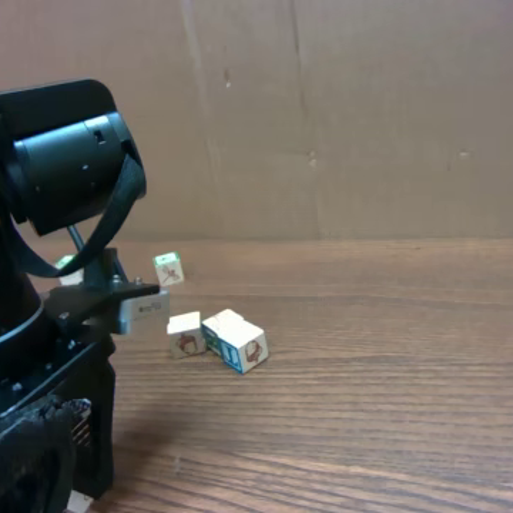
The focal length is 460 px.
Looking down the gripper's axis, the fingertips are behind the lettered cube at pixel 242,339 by 26.1 centimetres.
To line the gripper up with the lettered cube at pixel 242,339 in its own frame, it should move 6.3 centimetres left and 16.2 centimetres down.
